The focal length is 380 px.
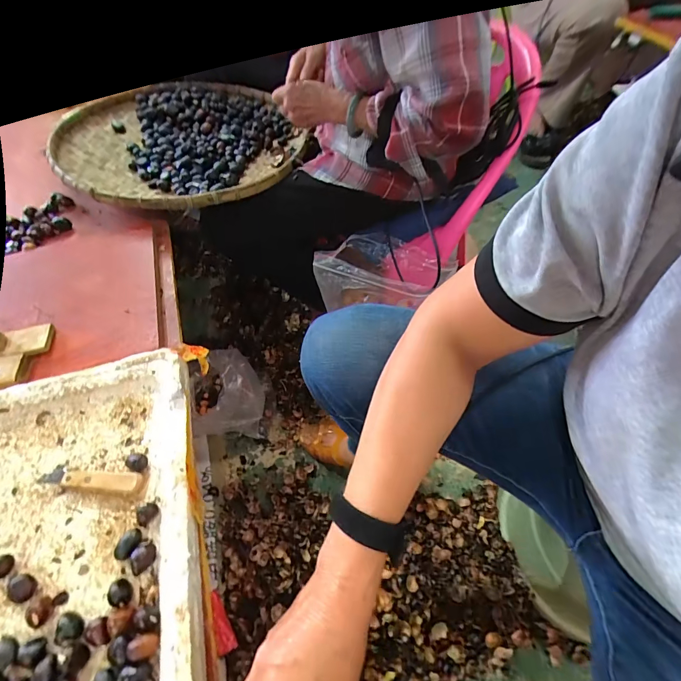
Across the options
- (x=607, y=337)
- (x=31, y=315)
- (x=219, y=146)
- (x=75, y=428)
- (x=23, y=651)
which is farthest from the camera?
(x=219, y=146)

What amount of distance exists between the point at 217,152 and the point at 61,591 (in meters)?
0.818

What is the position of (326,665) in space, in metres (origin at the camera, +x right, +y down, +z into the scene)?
(-0.009, 0.223, 0.259)

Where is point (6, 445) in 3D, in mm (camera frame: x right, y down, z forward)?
(-403, 127, 454)

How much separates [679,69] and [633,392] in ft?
0.547

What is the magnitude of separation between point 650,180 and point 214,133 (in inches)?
36.05

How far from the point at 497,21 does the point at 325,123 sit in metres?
0.309

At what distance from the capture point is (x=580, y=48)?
3.790 feet

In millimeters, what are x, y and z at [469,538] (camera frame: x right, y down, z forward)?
(232, 356, 676)

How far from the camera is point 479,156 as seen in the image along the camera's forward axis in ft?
2.534

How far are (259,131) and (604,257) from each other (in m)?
0.880

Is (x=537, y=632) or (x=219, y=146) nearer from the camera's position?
(x=537, y=632)

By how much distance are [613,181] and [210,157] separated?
32.29 inches

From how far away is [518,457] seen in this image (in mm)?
407

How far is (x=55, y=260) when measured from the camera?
24.78 inches

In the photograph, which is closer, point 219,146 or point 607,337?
point 607,337

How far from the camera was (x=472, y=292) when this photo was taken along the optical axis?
11.52 inches

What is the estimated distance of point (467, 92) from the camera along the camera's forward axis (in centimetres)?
51.3

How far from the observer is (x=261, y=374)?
91.7cm

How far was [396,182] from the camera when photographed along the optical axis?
2.237ft

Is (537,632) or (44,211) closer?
(537,632)

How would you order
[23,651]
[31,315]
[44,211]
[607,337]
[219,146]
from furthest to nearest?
[219,146] → [44,211] → [31,315] → [23,651] → [607,337]

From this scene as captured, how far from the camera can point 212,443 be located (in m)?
0.862
